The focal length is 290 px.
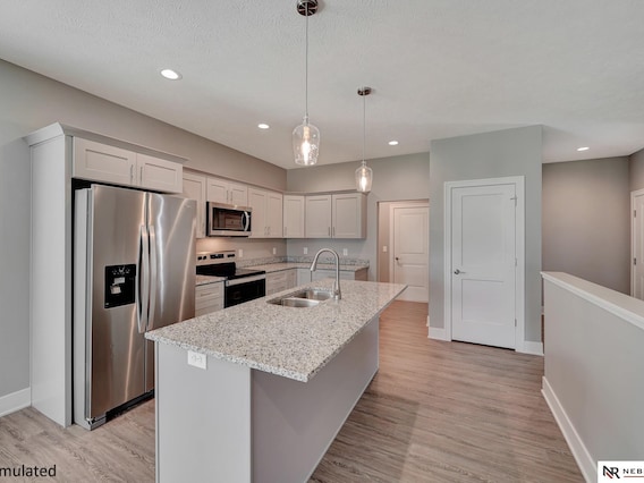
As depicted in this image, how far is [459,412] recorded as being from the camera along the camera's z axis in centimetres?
235

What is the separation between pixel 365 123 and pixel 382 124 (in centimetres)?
21

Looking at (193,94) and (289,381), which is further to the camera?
(193,94)

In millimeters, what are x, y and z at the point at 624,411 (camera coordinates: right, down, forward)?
(1441, 808, 1389)

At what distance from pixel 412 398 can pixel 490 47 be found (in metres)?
2.83

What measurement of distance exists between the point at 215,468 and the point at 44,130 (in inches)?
104

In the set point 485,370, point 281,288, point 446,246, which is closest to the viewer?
point 485,370

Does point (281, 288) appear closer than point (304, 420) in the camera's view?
No

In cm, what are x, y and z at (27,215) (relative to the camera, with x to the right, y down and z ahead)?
(-243, -21, 235)

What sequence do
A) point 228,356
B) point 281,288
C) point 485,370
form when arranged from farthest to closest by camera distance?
point 281,288 > point 485,370 > point 228,356

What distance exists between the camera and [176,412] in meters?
1.43

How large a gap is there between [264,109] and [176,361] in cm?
262

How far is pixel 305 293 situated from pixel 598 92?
10.7ft

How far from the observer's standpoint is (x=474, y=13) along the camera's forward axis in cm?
174

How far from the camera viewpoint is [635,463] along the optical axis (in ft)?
4.15

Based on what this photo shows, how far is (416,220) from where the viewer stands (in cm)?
616

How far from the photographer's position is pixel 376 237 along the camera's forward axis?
16.7 ft

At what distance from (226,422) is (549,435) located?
7.44 feet

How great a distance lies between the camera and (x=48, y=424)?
2.14 meters

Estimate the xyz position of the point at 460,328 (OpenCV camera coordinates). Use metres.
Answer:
(1.89, 1.18, 3.93)

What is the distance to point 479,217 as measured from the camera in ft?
12.5

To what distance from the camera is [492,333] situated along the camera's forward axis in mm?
3754

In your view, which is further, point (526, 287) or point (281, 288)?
point (281, 288)
